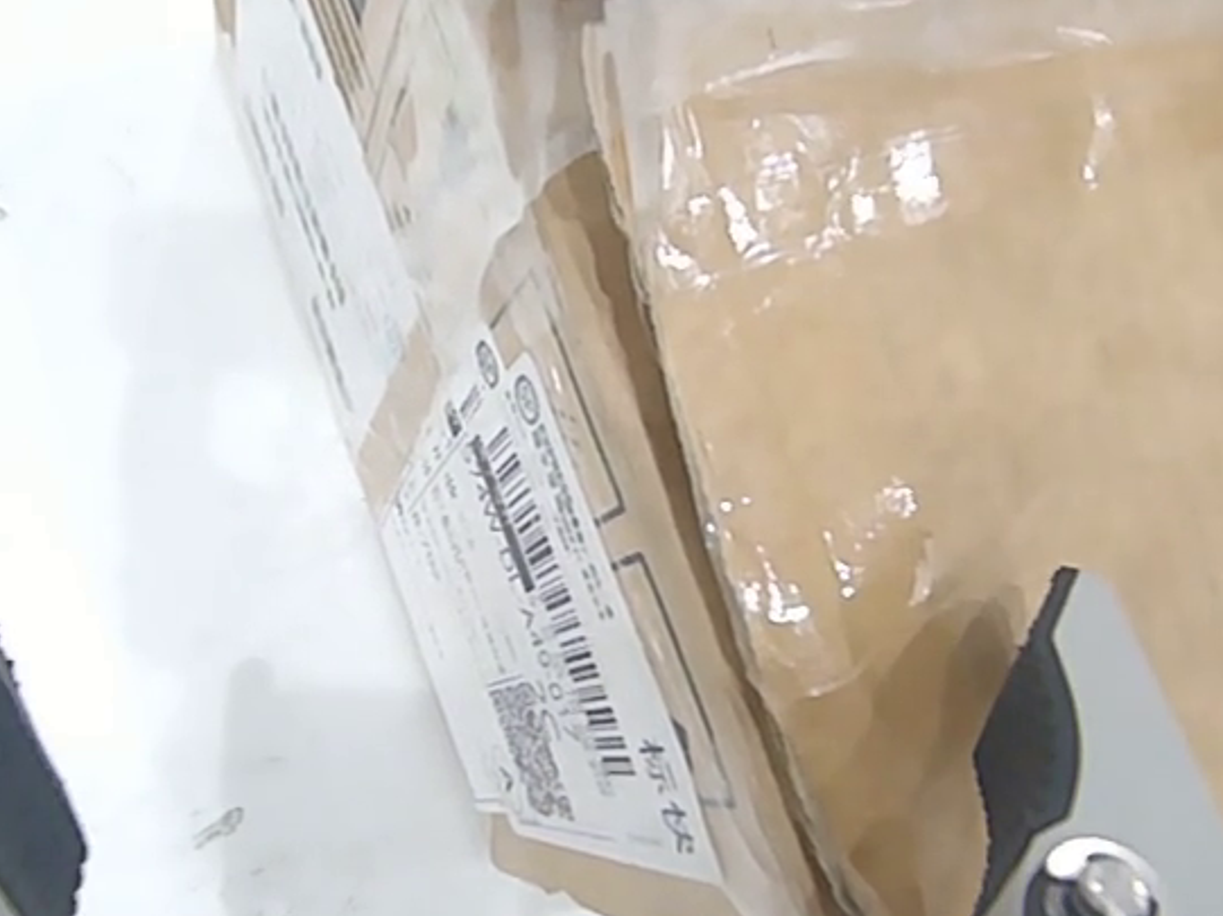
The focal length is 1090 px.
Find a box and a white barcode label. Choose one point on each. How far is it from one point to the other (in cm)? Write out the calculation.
Box: at (946, 5), depth: about 13.4 cm
White barcode label: at (543, 677), depth: about 18.6 cm
Difference in the image plane: about 10.4 cm
Depth difference = 18.6 - 13.4 = 5.2 cm
Distance = sqrt(difference in the image plane^2 + depth difference^2) = sqrt(10.4^2 + 5.2^2) = 11.6 cm
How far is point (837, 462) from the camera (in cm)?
12.6
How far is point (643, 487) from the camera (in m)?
0.13
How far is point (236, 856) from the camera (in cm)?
26.0
